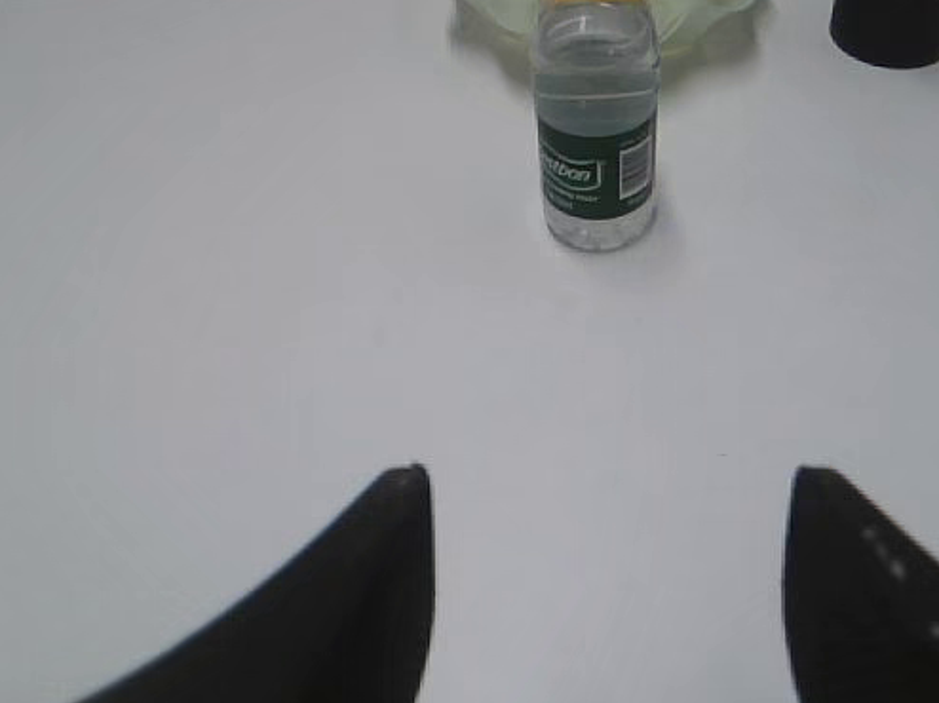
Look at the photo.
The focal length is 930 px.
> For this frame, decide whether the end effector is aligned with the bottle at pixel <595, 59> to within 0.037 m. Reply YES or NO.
YES
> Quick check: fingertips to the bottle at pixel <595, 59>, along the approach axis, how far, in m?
about 0.305 m
